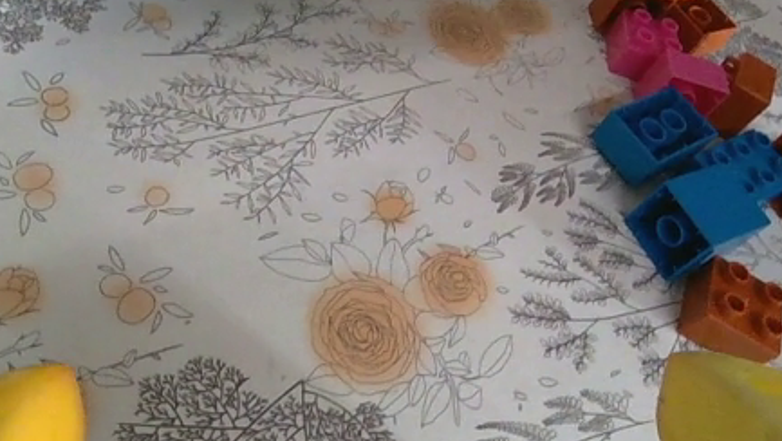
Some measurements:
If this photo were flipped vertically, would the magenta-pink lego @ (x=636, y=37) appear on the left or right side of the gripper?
right
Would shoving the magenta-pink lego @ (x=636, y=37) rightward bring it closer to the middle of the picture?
no
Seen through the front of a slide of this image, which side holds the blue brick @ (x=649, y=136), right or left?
right
